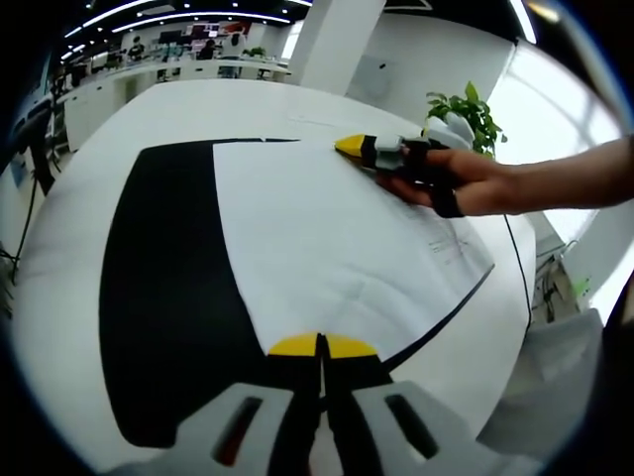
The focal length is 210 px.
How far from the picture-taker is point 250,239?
15.5 cm

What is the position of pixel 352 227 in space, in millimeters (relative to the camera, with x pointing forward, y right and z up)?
(197, 31, 9)

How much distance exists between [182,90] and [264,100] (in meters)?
0.297

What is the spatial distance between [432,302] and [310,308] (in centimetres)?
11.1

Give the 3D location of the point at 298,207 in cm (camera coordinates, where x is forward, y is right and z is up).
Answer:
(19.4, -2.0, 2.8)

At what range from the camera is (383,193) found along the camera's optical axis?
259 millimetres

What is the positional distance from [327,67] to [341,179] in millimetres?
2830

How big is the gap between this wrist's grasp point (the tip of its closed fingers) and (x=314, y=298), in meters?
0.028

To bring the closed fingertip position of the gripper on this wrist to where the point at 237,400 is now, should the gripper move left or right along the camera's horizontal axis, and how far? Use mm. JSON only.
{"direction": "left", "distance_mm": 31}

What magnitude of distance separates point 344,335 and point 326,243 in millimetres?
78

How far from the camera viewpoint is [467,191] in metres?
0.180

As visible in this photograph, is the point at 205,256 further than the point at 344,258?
No

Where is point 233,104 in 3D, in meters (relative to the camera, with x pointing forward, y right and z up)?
(0.379, -0.199, 0.306)

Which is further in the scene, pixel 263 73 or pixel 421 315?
pixel 263 73

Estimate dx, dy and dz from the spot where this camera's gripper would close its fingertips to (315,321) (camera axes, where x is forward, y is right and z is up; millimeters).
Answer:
(10, -6, 5)

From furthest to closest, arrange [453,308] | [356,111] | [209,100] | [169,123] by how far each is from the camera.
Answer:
[356,111]
[209,100]
[169,123]
[453,308]

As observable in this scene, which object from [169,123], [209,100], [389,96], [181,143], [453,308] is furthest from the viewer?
[389,96]

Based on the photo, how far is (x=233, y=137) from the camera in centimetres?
26.4

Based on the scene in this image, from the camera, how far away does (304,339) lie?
9.9 centimetres

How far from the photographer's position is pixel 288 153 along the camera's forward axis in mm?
263

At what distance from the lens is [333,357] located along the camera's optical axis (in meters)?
0.085

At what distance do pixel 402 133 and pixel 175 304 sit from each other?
872 mm

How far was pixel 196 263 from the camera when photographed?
0.421 ft

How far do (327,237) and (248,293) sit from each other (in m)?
0.083

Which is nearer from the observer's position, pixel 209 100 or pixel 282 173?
pixel 282 173

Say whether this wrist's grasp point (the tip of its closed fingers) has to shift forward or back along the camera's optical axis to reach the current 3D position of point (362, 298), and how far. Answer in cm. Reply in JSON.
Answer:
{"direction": "forward", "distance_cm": 3.1}

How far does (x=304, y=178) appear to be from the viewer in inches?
9.13
